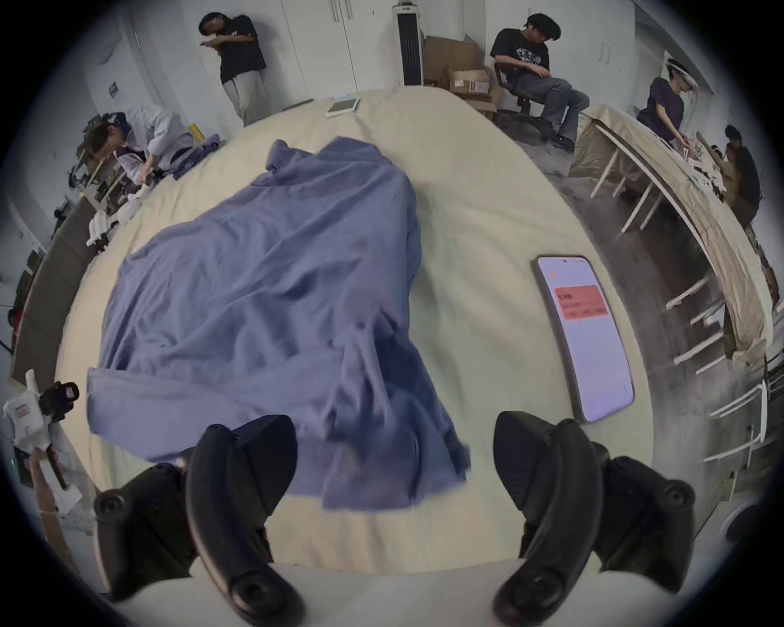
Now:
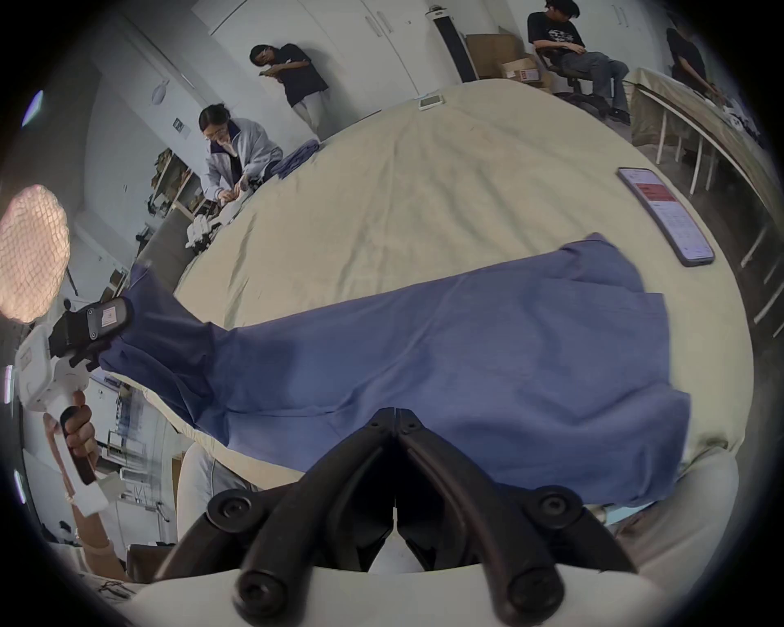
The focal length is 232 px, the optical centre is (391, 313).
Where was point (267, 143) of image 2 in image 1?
[179, 127]
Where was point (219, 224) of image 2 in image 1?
[117, 223]
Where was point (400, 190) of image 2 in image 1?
[239, 257]
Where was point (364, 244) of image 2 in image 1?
[191, 338]
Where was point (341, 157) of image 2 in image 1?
[223, 171]
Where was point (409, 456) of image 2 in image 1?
on the gripper
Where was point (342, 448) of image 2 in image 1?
on the gripper
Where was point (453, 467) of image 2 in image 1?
on the gripper
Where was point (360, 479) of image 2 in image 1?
on the gripper
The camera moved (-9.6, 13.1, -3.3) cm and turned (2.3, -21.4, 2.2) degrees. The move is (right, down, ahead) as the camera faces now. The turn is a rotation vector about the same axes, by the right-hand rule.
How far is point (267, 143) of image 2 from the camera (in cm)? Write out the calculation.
In image 1: (179, 127)
Lens distortion: too large to triangulate
Estimated depth ≈ 110.5 cm
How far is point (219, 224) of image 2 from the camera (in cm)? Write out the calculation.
In image 1: (117, 223)
Lens distortion: too large to triangulate
Estimated depth ≈ 105.0 cm
